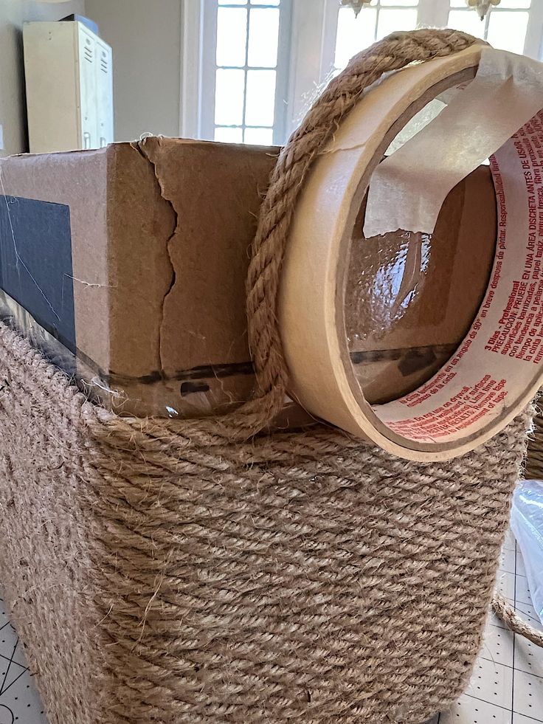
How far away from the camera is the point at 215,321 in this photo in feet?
1.18

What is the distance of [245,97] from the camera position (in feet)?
9.73

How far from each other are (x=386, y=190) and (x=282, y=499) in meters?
0.22

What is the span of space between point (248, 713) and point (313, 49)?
297 centimetres

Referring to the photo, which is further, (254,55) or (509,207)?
(254,55)

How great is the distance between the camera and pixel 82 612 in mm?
397

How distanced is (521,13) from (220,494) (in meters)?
3.04

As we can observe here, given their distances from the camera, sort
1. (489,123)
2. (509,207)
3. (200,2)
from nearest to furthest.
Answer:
(489,123) < (509,207) < (200,2)

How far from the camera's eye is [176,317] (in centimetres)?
34

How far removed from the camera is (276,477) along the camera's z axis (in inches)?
15.5

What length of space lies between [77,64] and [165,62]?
709mm

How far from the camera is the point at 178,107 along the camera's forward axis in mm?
2988

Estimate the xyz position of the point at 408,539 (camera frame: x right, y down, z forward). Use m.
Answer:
(0.12, 0.15, 0.49)

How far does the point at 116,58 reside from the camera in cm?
296

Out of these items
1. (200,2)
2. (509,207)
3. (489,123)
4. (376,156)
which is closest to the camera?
(376,156)

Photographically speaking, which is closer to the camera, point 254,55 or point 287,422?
point 287,422

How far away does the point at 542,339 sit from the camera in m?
0.43

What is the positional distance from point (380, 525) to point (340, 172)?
285 millimetres

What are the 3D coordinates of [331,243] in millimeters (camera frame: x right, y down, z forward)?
(32, -62, 303)

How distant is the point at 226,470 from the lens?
1.22 ft

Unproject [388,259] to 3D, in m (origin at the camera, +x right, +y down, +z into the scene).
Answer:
(0.08, -0.07, 0.41)

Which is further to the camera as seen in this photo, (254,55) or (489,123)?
(254,55)

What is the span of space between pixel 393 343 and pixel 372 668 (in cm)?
29
